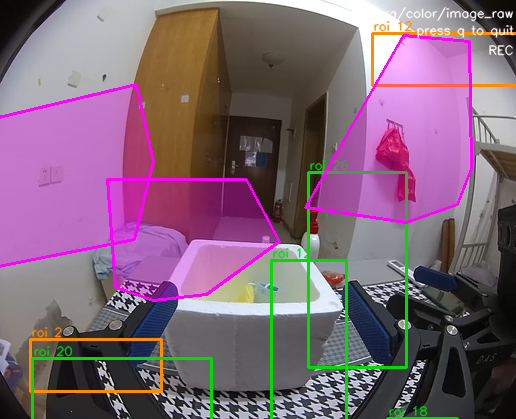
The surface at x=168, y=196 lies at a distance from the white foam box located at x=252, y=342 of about 140.0 centimeters.
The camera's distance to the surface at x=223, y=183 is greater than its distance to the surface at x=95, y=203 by 288.5 centimeters.
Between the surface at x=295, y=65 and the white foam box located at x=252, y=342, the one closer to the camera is the white foam box located at x=252, y=342.
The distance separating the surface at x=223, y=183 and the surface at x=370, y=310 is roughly 393.0 centimeters.
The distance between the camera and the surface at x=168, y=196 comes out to 135.5 centimeters.
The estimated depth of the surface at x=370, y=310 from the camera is 7.5 centimeters.
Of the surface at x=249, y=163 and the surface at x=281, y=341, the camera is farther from the surface at x=249, y=163.
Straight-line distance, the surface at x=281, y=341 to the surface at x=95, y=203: 135.6 centimeters.
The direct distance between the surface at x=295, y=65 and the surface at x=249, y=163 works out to 211.6 centimeters.
